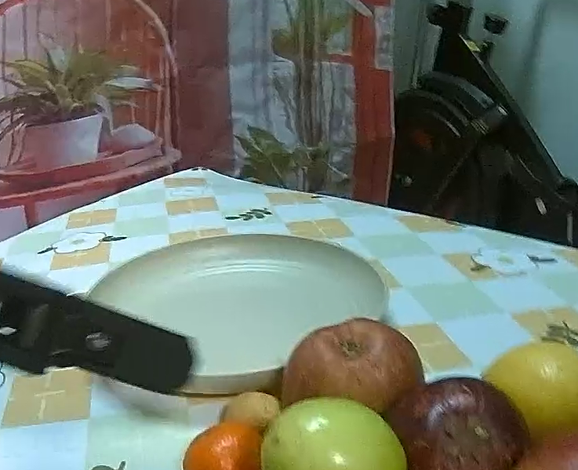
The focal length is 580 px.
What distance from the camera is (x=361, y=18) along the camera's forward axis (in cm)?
119.8

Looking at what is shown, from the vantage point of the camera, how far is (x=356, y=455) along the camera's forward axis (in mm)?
170

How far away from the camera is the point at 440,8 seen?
125.1 centimetres

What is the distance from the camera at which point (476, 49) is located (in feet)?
3.946

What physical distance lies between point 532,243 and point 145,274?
13.41 inches

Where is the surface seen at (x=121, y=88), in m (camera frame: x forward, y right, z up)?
(1.007, -0.298, 0.271)

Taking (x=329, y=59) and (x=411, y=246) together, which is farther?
(x=329, y=59)

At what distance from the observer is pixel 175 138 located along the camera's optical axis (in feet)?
3.572

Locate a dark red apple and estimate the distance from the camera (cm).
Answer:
(459, 432), 19.5 cm

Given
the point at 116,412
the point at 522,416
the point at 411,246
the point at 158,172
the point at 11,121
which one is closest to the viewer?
the point at 522,416

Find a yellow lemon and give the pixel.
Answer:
(550, 389)

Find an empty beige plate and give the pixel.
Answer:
(248,303)

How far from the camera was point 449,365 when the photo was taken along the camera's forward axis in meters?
0.323

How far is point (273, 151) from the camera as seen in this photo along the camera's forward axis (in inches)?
47.15

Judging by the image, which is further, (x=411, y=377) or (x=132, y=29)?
(x=132, y=29)

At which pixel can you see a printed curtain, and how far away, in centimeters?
(28,28), 88.4 centimeters

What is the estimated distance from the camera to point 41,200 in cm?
98.6

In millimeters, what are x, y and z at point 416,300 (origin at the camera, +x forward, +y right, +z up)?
(402, 89, -45)

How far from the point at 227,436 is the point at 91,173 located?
2.889 feet

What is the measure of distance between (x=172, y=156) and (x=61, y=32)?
1.054 ft

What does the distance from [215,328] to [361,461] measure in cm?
20.9
